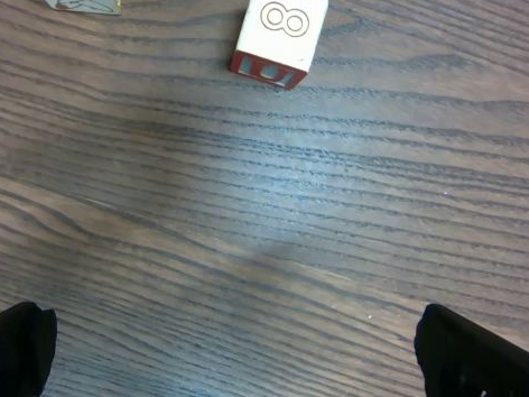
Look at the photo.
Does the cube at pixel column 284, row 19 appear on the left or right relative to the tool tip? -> Right.
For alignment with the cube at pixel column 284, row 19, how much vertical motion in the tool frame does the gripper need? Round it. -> 0.07 meters up.
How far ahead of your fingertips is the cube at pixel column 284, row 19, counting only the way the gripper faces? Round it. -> About 0.09 meters.
